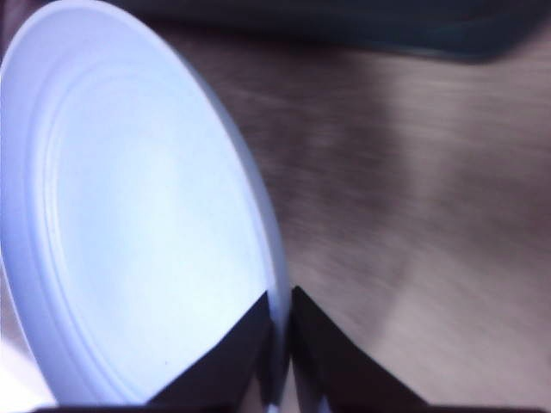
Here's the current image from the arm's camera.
What distance separates the plate at (130, 223) from the camera?
Approx. 17.7cm
From this vantage point, how far off is the tabletop at (413, 199)?
Approx. 14.3cm
Is the point at (289, 98) less than 7cm away from where the picture was taken?
No
